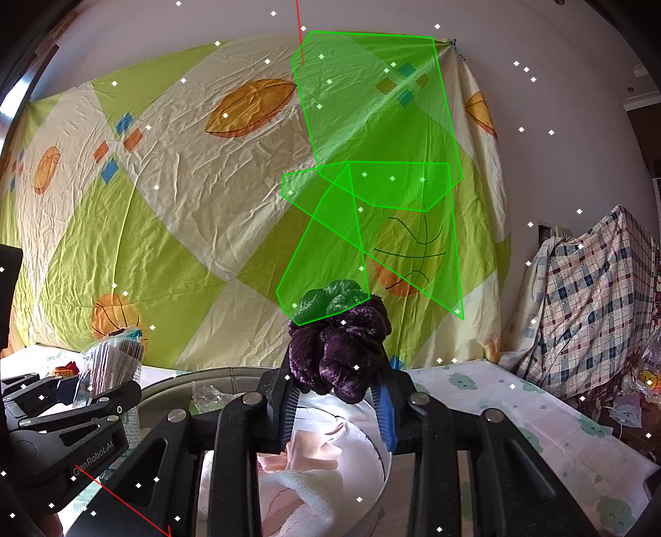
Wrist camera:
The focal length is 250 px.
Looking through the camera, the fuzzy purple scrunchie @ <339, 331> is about 10.7 centimetres away.
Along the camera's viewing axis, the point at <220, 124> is 32.9 centimetres out.
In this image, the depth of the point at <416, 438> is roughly 6.4 centimetres.
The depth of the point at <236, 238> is 36.4 centimetres.
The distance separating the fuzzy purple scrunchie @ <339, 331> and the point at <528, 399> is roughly 38.0 centimetres.
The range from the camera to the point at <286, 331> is 41.9 centimetres.
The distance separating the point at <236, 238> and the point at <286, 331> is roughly 17.2 centimetres.
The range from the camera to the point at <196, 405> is 25.5 centimetres.
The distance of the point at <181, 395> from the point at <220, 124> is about 41.2 centimetres.
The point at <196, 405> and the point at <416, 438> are 29.1 centimetres apart.
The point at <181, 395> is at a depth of 25.9 centimetres.
